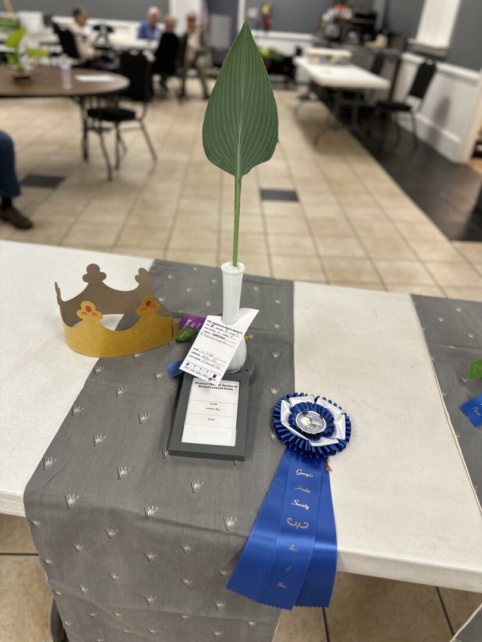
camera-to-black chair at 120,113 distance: 348.7 centimeters.
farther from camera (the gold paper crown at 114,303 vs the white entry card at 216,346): The gold paper crown.
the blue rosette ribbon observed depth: 87.9 centimeters.
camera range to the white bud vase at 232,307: 99.0 centimeters.
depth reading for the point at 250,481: 91.3 centimeters.
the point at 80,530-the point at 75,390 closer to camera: The point at 80,530.
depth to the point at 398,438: 99.8 centimeters.
